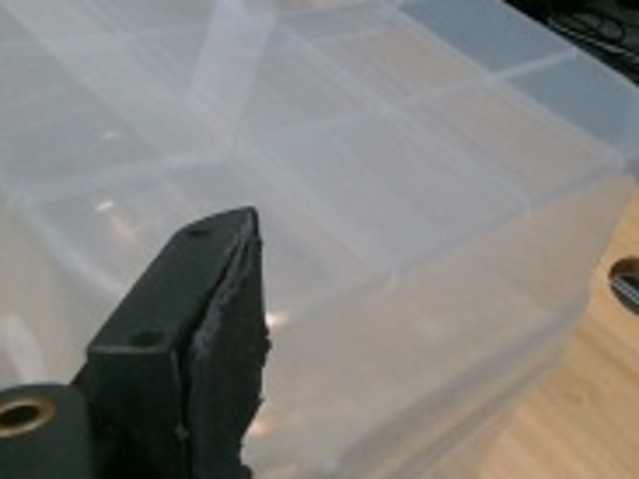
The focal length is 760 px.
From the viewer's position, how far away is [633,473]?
33.0 centimetres

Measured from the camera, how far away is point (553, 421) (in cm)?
34.6

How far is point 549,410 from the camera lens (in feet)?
1.144

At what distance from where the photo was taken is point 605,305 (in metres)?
0.399

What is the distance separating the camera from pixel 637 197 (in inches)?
18.38
